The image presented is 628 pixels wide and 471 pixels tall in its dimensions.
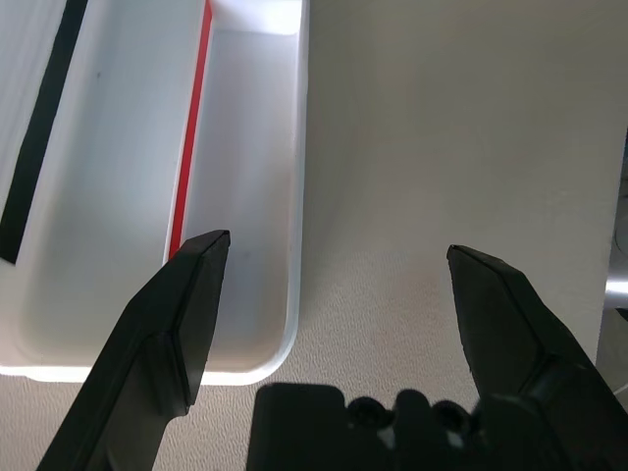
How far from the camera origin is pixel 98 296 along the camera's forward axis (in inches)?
4.93

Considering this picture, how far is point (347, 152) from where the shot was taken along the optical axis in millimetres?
151

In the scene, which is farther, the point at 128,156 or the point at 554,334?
the point at 128,156

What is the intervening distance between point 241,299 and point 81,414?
66mm

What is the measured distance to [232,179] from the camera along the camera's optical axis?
13.8 cm

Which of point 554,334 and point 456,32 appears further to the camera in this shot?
point 456,32

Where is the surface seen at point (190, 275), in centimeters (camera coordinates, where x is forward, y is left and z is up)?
(9.2, 2.9, -0.9)

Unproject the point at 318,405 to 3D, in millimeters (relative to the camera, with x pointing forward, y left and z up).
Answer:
(63, -1, -28)

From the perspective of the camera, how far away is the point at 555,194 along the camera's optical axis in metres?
0.15

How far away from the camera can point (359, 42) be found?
0.552ft

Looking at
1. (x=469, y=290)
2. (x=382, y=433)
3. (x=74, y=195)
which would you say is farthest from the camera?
(x=74, y=195)

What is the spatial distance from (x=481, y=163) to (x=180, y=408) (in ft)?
0.45

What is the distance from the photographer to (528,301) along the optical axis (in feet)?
0.28

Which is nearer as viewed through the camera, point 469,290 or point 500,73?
point 469,290

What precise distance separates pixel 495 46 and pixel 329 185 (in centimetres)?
10.7

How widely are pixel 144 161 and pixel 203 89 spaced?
0.118 ft

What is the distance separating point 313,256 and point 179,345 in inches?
2.55

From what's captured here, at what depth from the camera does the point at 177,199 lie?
0.444ft

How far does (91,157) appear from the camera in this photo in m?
0.14

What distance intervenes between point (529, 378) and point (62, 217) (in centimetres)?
14.4

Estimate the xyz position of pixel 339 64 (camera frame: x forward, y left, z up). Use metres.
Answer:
(0.163, -0.011, 0.073)

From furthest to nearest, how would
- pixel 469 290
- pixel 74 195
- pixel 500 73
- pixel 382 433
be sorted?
pixel 500 73 > pixel 74 195 > pixel 469 290 > pixel 382 433

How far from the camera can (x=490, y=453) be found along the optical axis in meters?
0.06
